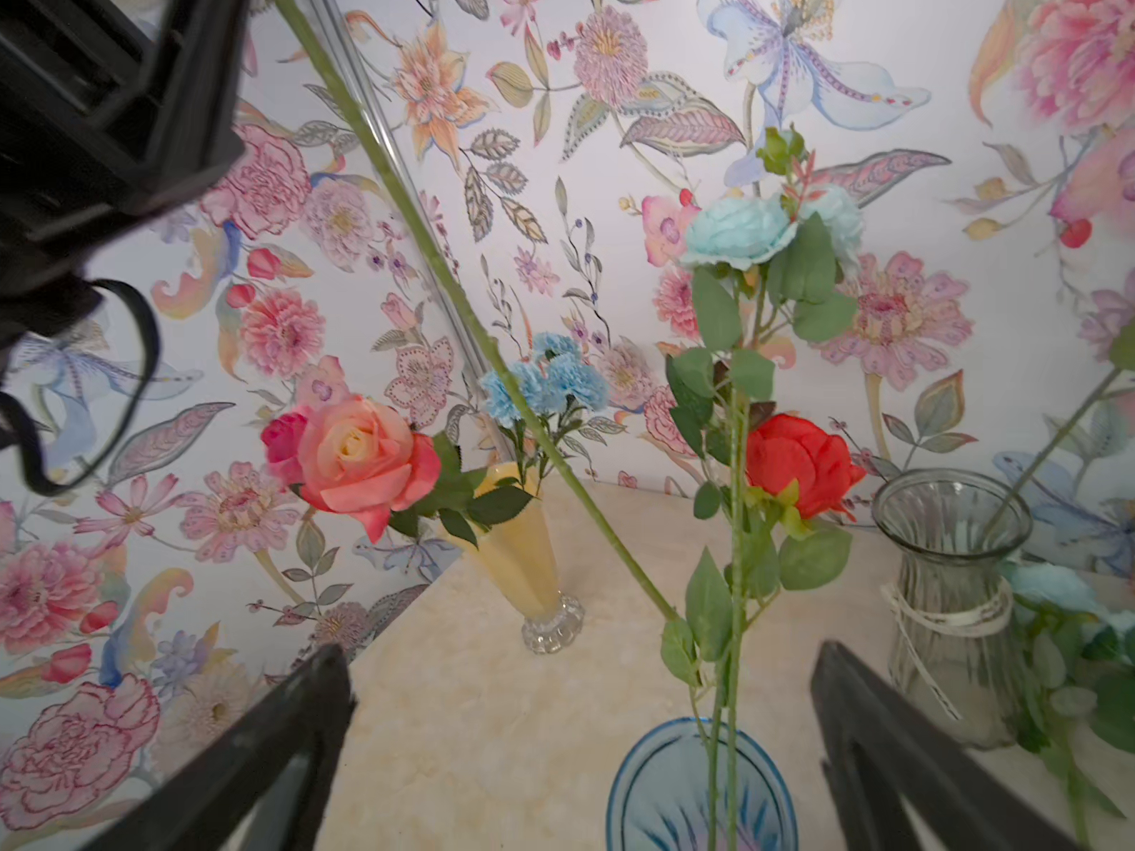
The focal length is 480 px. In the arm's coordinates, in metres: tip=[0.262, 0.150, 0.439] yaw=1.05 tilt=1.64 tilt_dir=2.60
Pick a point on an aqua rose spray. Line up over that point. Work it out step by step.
Aqua rose spray: at (738, 232)
Spot straight below the gripper: below the image
Gap right in the image ≈ 0.103 m
Gap up in the image ≈ 0.211 m
Image right, in the arm's axes = (cos(yaw), sin(yaw)) = (cos(1.05), sin(1.05)) = (0.498, 0.867)
Image up, in the arm's axes = (-sin(yaw), cos(yaw)) = (-0.867, 0.498)
Move = gap right × image right + gap up × image up = 0.103 × (0.498, 0.867) + 0.211 × (-0.867, 0.498) = (-0.132, 0.194) m
Goal = tip + move = (0.262, 0.150) + (-0.132, 0.194) = (0.130, 0.344) m
Length of the move = √((-0.132)² + 0.194²) = 0.235 m
Already lined up (within 0.02 m)? 0.235 ≥ 0.02, so no
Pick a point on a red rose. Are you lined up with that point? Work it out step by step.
Red rose: at (801, 461)
Spot straight below the gripper: below the image
Gap right in the image ≈ 0.110 m
Gap up in the image ≈ 0.202 m
Image right, in the arm's axes = (cos(yaw), sin(yaw)) = (cos(1.05), sin(1.05)) = (0.498, 0.867)
Image up, in the arm's axes = (-sin(yaw), cos(yaw)) = (-0.867, 0.498)
Move = gap right × image right + gap up × image up = 0.110 × (0.498, 0.867) + 0.202 × (-0.867, 0.498) = (-0.120, 0.196) m
Goal = tip + move = (0.262, 0.150) + (-0.120, 0.196) = (0.142, 0.346) m
Length of the move = √((-0.120)² + 0.196²) = 0.230 m
Lined up (within 0.02 m)? 0.230 ≥ 0.02, so no
